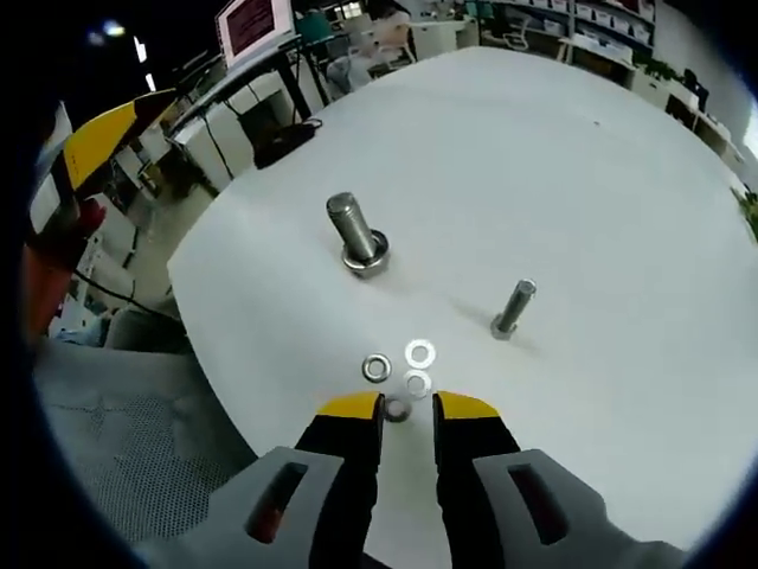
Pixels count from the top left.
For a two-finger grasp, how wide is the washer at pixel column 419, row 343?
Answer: That'd be about 1.9 cm.
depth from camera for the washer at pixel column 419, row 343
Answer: About 16.1 cm.
